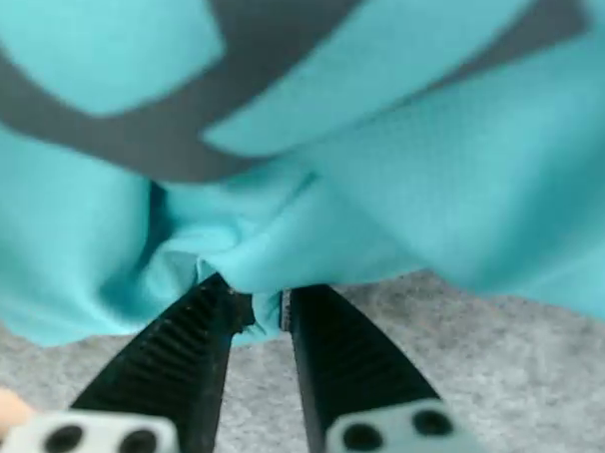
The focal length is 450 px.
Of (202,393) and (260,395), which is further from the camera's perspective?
(260,395)

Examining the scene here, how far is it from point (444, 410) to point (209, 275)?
6.9 cm

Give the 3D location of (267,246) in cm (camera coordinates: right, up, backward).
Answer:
(-0.9, -0.5, -11.4)

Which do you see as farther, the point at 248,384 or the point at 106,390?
the point at 248,384

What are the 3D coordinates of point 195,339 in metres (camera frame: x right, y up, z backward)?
(-0.023, -0.024, -0.098)

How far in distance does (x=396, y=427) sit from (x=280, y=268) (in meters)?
0.052

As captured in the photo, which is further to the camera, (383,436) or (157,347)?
(157,347)

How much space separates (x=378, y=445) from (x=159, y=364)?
0.147ft

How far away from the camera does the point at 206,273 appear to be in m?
0.125

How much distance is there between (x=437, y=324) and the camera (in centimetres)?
11.7

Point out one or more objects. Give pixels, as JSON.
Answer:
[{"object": "shirt", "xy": [429, 174]}]

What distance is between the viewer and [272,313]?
0.126m

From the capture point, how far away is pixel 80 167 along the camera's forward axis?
0.107 meters

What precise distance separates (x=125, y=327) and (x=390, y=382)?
0.257 feet

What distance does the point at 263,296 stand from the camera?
0.123 m

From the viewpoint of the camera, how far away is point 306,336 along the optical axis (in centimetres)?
10.2

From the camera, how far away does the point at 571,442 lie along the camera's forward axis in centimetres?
14.0

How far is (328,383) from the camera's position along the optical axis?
0.089 m
